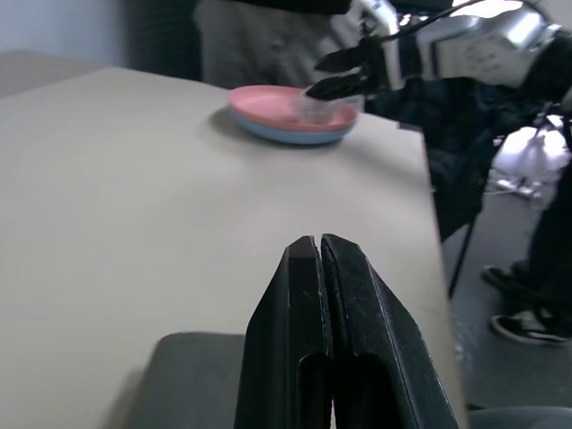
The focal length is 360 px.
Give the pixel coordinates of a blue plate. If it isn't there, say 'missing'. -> (285, 135)
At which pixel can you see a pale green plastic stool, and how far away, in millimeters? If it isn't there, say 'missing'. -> missing
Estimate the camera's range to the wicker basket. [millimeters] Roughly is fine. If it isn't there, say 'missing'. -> missing
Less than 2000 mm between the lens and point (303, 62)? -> yes
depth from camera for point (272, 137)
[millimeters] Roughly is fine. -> 456 mm
